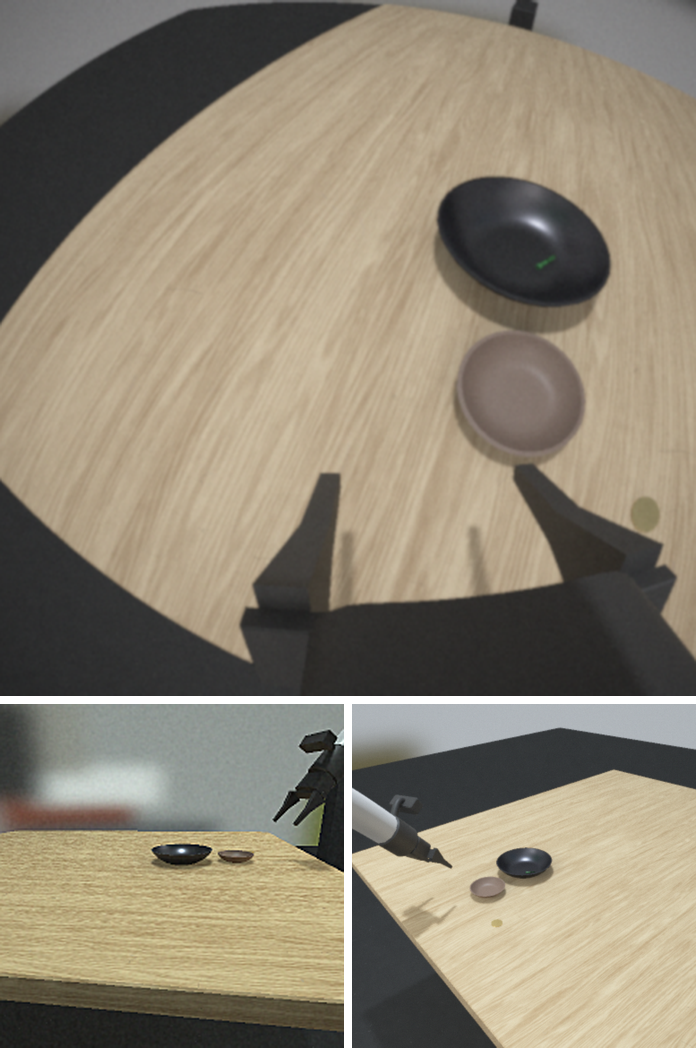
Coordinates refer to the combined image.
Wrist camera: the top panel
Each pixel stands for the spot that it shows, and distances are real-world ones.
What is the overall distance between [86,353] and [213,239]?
0.143 metres

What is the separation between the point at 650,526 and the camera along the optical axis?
0.191 m

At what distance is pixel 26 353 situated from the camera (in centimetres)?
28.0

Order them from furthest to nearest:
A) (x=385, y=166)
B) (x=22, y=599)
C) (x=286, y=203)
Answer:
(x=22, y=599), (x=385, y=166), (x=286, y=203)

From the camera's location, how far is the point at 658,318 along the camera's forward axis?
10.79 inches

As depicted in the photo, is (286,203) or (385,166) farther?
(385,166)

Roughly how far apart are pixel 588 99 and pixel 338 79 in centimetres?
41.6

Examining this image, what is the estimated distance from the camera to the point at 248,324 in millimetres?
283

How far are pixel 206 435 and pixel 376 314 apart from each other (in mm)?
142

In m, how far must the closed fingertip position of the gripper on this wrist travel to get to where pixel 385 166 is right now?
0.332

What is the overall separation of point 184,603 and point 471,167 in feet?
1.446

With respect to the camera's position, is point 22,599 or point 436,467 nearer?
point 436,467

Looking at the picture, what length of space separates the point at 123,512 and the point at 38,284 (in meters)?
0.255

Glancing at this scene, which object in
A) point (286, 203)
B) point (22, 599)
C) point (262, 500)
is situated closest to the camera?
point (262, 500)

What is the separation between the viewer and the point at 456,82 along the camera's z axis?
49.3 cm

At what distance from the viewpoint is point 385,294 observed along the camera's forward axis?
0.292 m

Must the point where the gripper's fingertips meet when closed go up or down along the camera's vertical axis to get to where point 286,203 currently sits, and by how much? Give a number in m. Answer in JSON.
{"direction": "up", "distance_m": 0.175}

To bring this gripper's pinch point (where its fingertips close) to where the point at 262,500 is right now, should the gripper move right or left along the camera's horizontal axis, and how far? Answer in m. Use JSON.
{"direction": "left", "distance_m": 0.078}

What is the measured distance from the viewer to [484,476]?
222 millimetres

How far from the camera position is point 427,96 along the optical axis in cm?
46.5

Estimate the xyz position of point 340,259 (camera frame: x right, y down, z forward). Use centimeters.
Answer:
(-0.7, -7.0, 31.1)

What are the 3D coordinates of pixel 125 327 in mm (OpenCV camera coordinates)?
(-176, -15, 287)

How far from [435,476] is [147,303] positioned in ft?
0.822

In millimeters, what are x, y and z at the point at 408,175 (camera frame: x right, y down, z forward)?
(56, -167, 366)

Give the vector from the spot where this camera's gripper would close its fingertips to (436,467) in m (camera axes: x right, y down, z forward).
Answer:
(0.024, 0.026, 0.094)

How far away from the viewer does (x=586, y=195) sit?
35.6 centimetres
